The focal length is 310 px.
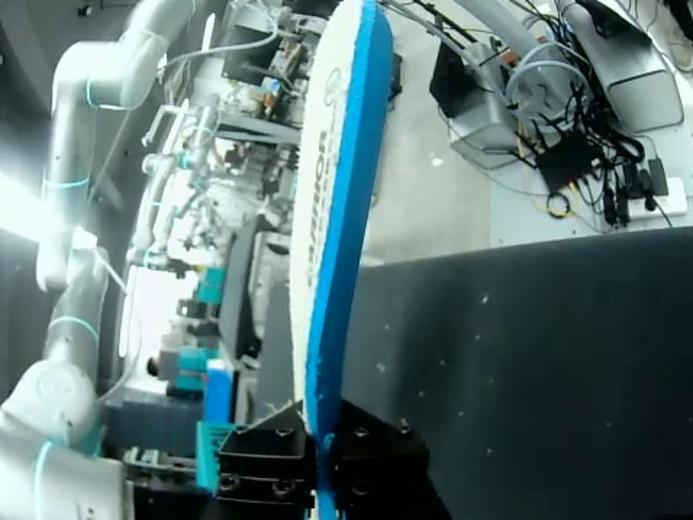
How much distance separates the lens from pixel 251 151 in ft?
11.414

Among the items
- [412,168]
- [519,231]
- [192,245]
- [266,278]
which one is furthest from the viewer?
[192,245]

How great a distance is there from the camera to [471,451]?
0.589ft

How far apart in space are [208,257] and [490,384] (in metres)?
3.405

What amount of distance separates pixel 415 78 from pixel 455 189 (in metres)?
1.031

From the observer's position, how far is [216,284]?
2708 mm

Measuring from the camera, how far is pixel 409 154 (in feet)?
5.411

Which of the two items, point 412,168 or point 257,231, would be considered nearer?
point 257,231

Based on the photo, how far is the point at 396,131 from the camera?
184.0cm

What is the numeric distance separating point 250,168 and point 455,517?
3.922m

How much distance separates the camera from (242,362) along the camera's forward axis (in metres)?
1.328

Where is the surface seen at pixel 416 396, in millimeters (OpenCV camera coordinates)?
(65, 119, 249)

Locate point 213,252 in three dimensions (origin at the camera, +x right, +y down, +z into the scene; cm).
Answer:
(-147.8, -10.3, 321.6)

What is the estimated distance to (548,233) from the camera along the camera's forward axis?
77.4 centimetres

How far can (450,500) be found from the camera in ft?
0.573

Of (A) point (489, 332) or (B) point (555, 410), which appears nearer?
(B) point (555, 410)

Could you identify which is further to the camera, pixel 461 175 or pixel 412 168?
pixel 412 168

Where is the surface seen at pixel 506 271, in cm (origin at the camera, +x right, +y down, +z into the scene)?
(11.7, 0.6, 20.2)

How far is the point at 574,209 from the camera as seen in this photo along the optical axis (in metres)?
0.697

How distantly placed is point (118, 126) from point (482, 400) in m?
4.479

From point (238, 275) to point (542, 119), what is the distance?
1.542 meters

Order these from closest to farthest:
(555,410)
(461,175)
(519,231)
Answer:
(555,410)
(519,231)
(461,175)

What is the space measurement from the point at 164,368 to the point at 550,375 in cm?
214.8
